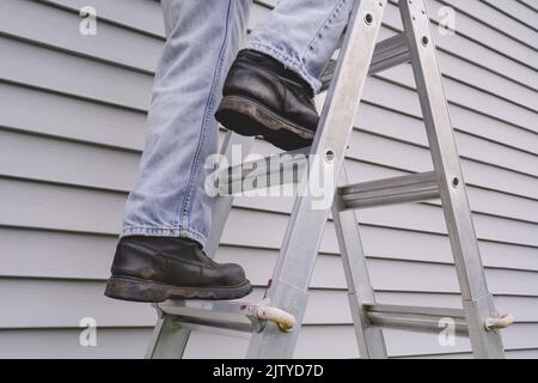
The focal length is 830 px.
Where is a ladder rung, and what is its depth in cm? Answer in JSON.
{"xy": [226, 314], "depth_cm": 170.8}
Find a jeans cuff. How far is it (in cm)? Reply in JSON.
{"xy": [165, 232], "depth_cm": 170.6}
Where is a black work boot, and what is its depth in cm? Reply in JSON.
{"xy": [171, 272], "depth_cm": 170.5}
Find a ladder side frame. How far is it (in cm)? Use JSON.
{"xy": [356, 279], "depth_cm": 224.3}
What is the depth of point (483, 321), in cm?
189.5
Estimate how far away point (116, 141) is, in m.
2.347
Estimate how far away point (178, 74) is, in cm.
177.4
